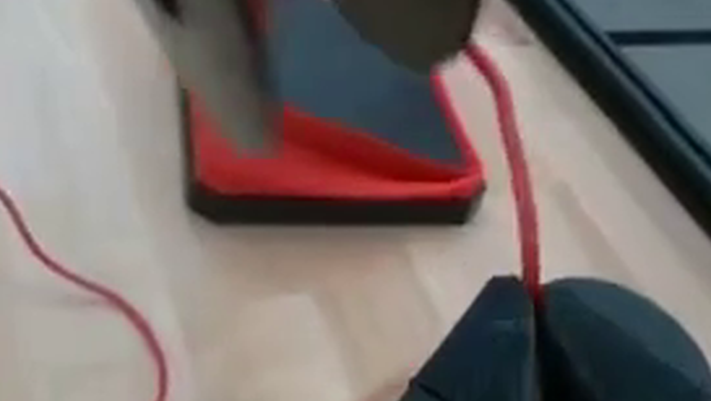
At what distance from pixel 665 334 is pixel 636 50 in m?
1.977

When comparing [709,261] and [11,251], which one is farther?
[709,261]

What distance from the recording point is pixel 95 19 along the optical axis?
0.380 meters

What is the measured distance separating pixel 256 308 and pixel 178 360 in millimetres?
31

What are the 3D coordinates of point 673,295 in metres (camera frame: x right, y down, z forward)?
(0.128, 0.038, 0.328)

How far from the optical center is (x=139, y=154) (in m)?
0.325

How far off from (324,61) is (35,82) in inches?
4.49

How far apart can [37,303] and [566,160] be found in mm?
227

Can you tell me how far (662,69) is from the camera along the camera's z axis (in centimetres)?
205.3

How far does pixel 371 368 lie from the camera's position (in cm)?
27.4

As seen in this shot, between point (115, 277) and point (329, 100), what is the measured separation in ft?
0.307

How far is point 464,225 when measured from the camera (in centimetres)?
33.2

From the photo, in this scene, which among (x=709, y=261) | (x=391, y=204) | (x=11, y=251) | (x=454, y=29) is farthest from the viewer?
(x=709, y=261)

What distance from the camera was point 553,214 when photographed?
1.144 feet

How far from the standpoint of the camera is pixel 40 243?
11.26 inches

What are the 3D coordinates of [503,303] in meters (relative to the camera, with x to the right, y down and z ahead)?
(0.017, 0.012, 0.096)

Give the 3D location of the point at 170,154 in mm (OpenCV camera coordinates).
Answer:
(-69, -18, 329)

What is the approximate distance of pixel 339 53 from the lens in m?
0.332

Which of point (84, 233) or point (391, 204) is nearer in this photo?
point (84, 233)

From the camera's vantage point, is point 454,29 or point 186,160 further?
point 186,160

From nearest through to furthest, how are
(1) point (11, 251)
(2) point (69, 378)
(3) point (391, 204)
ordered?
(2) point (69, 378)
(1) point (11, 251)
(3) point (391, 204)

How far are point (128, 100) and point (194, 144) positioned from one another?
0.051m

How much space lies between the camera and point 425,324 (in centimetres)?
29.2
